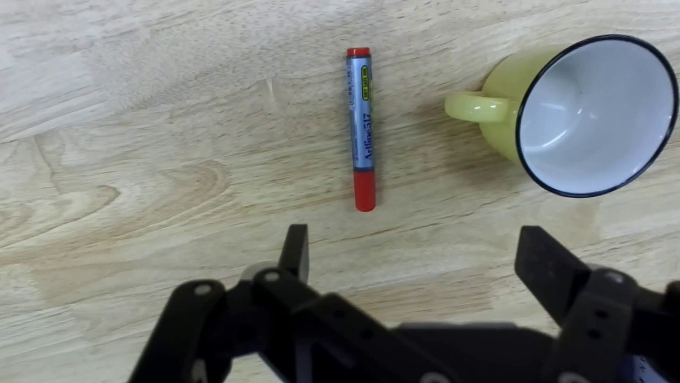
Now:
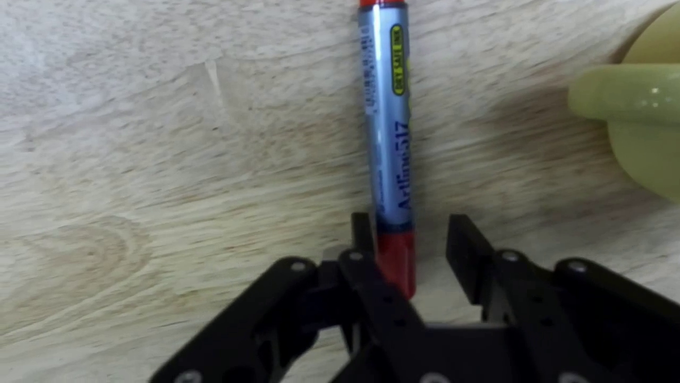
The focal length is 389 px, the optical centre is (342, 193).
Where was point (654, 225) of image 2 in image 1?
[510, 174]
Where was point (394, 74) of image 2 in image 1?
[363, 90]
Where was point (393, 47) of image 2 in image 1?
[363, 76]
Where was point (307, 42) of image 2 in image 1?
[320, 70]
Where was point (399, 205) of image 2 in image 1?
[365, 157]
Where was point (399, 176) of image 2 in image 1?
[366, 142]
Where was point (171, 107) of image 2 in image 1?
[247, 102]
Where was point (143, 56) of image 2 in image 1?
[234, 75]
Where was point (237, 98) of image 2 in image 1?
[282, 98]
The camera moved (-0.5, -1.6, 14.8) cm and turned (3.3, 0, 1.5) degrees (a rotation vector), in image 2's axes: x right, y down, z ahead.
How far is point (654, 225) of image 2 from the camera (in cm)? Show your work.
Same point in image 1: (510, 174)
Lens distortion: small
Corrected for the turn = (510, 174) rotated by (-3.3, 0, -1.5) degrees = (509, 192)
Parallax in x = 509 - 654 = -145 px
Pixels from centre = 509 - 342 = 167 px
Depth = (focal length · move right - pixels from centre · move ahead) / parallax = (389 · (-0.5) - 167 · 14.8) / (-145) = (-194.5 - 2471.6) / (-145) = -2666.1 / (-145) = 18.4 cm
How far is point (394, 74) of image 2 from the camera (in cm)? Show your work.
Same point in image 1: (363, 90)
Lens distortion: small
Corrected for the turn = (363, 90) rotated by (-3.3, 0, -1.5) degrees = (360, 113)
Parallax in y = 113 - 74 = 39 px
Pixels from centre = 113 - 193 = -80 px
Depth = (focal length · move down - pixels from centre · move ahead) / parallax = (389 · (-1.6) - (-80) · 14.8) / 39 = (-622.4 - (-1184)) / 39 = 561.6 / 39 = 14.4 cm
